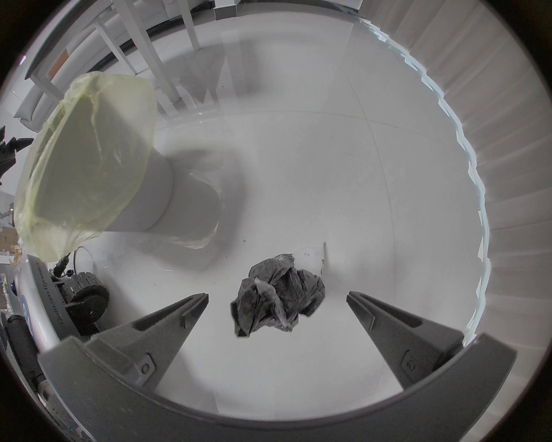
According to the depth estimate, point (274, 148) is 286 mm from the camera.
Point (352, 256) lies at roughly 268 mm from the camera.
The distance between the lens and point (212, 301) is 247 mm.
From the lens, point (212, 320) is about 243 mm away.
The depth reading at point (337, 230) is 272 mm.
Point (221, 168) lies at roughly 277 mm from the camera.
